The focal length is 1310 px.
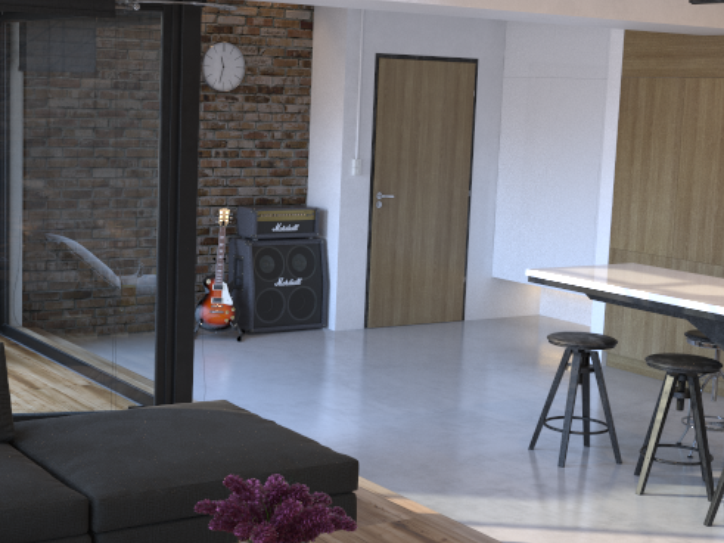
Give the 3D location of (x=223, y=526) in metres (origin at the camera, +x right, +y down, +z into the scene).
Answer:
(-0.34, 0.63, 3.21)

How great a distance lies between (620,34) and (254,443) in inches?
208

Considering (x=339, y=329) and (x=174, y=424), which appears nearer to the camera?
(x=174, y=424)

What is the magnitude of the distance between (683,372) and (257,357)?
3.61 meters

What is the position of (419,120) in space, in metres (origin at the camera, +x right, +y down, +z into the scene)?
(0.45, -1.18, 10.27)

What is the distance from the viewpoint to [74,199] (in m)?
6.15

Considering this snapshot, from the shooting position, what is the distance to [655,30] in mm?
7925

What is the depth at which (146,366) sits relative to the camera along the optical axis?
6.37m

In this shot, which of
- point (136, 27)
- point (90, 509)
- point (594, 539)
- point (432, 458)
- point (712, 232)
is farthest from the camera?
point (712, 232)

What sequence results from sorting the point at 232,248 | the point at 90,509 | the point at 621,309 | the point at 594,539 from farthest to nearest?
the point at 232,248
the point at 621,309
the point at 594,539
the point at 90,509

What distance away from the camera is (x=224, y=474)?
4.32 meters

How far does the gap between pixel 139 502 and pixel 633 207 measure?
552cm

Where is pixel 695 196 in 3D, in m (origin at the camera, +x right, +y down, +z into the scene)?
(2.12, -0.47, 8.44)

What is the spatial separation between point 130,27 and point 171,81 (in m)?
0.32

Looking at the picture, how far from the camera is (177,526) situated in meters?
4.21

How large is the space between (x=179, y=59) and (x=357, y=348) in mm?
3691

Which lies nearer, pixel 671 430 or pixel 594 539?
pixel 594 539

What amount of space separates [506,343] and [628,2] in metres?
3.47

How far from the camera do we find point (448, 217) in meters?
10.6

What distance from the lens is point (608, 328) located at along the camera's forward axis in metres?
9.11

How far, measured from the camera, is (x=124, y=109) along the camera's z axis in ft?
20.2

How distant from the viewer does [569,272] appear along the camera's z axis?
709 cm

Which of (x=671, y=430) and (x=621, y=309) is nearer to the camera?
(x=671, y=430)
